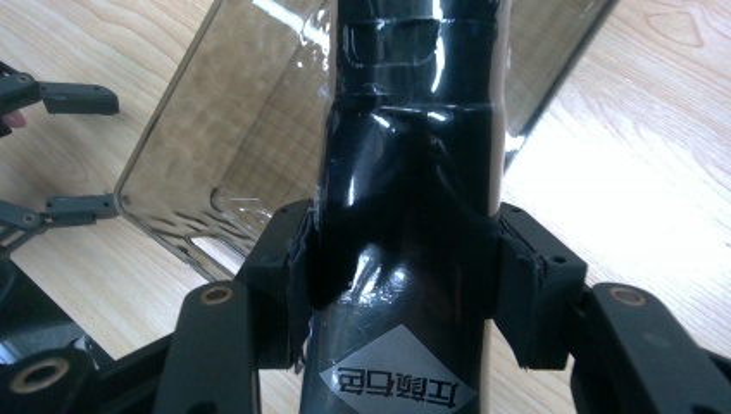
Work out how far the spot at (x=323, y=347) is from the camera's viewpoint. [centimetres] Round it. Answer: 8 cm
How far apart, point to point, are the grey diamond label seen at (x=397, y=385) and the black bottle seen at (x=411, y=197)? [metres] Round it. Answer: 0.04 m
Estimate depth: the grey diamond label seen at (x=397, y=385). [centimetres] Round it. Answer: 8 cm
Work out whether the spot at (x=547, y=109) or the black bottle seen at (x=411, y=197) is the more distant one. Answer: the spot at (x=547, y=109)
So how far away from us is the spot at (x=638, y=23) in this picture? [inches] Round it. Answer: 8 in
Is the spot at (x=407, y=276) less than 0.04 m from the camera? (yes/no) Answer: no
